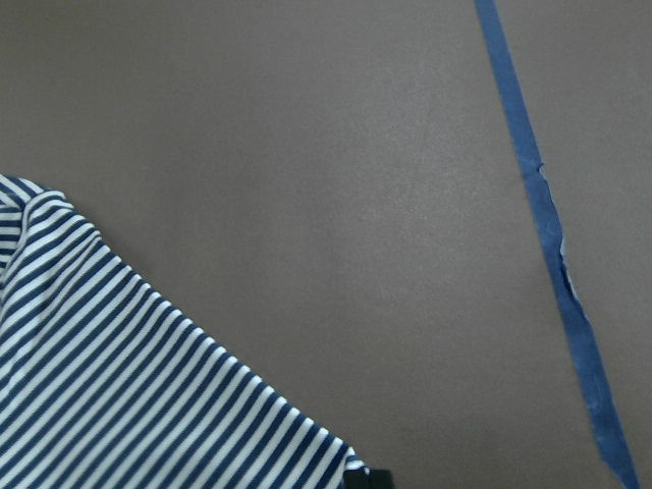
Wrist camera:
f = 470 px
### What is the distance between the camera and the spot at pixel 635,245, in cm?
Approximately 18.7cm.

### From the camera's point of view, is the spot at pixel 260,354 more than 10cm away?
Yes.

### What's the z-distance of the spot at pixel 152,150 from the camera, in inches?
Approximately 8.9in.

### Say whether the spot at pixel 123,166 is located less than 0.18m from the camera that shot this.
No.

